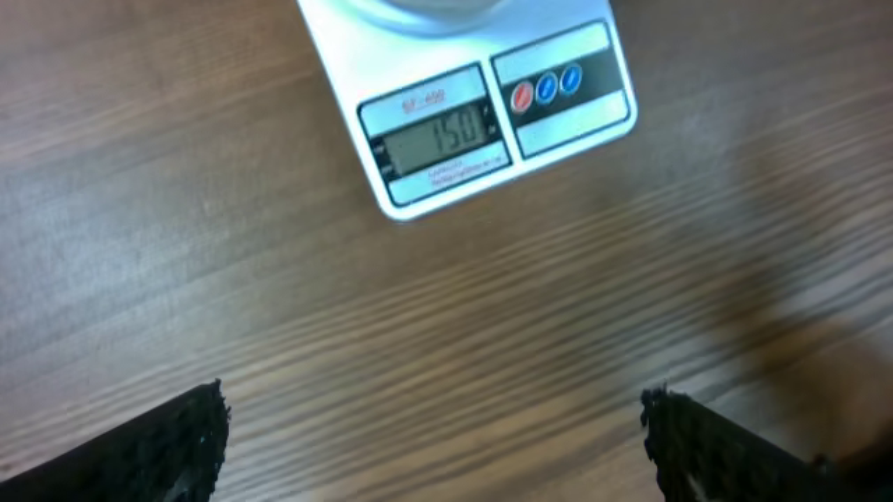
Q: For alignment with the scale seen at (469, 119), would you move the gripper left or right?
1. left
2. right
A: 2
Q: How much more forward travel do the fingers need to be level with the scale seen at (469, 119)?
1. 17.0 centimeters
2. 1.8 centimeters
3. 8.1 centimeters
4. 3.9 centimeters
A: 1
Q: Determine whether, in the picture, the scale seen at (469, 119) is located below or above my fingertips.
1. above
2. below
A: 1
